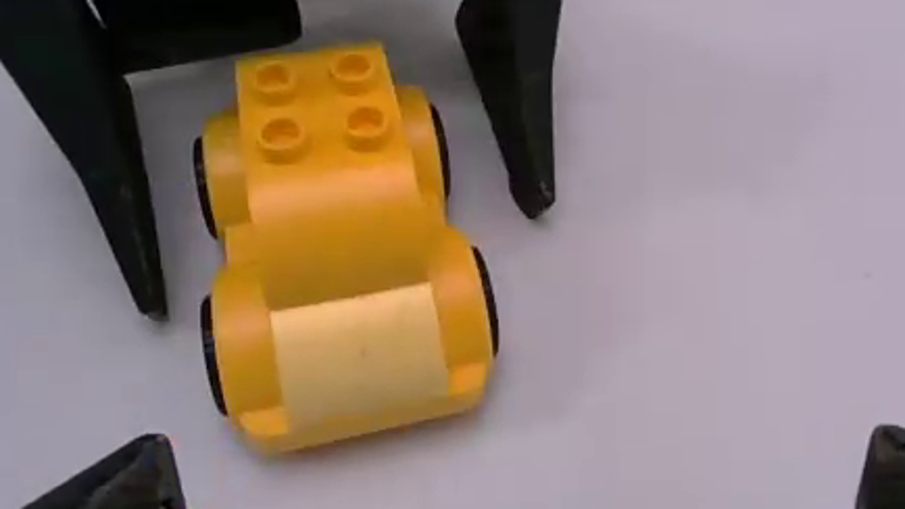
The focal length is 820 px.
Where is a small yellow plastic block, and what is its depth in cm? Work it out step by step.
Position in the image: (351, 313)
Endpoints: (290, 56), (371, 431)
Span in the image = sqrt((371 - 290)**2 + (431 - 56)**2) = 384 px
Actual span ~ 8.0 cm
Depth = focal length * actual span / span in the image = 820 * 8.0 / 384 = 17.1 cm
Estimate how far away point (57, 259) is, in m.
0.205
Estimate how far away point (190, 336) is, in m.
0.194
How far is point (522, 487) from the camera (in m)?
0.176
